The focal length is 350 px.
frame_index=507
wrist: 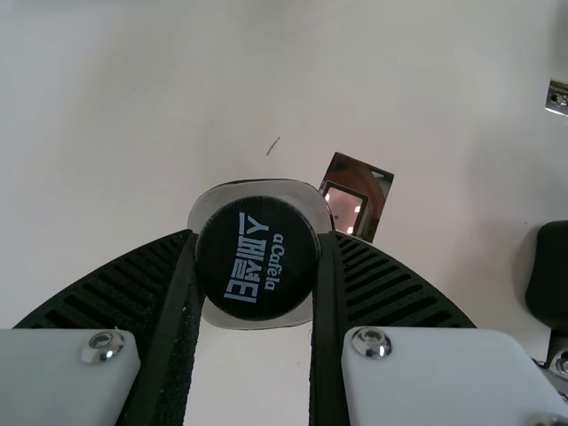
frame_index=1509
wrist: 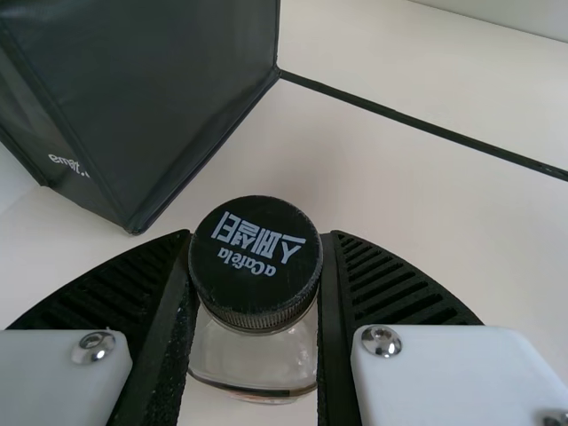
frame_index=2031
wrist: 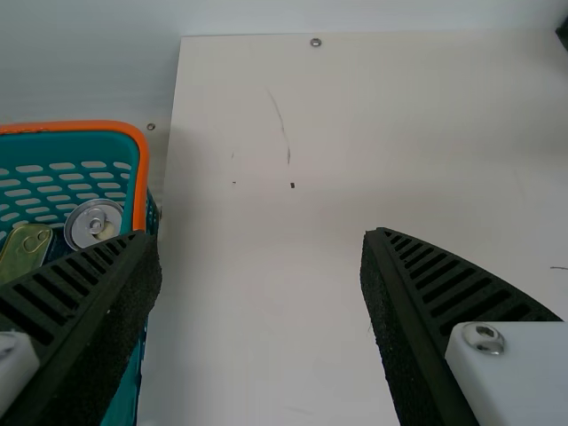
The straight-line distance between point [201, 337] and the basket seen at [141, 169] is 14.5 centimetres.
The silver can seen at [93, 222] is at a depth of 31.2 centimetres.
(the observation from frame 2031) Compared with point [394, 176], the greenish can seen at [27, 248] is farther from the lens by 6.0 centimetres.
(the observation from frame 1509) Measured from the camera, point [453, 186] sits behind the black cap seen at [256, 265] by 27.4 centimetres.
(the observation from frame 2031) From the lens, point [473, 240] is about 32.2 centimetres away.
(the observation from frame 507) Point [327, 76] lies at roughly 35.3 centimetres from the camera.
